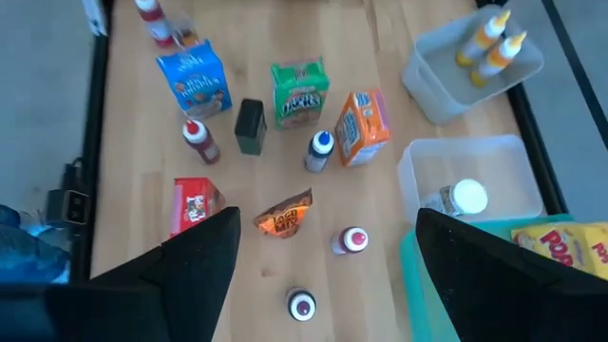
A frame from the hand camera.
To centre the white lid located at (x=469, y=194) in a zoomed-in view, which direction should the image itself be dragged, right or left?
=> left
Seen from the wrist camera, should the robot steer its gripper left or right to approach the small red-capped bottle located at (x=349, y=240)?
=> right
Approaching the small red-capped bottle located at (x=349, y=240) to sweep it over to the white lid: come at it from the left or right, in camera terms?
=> left
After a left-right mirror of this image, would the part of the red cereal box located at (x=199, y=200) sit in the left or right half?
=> right
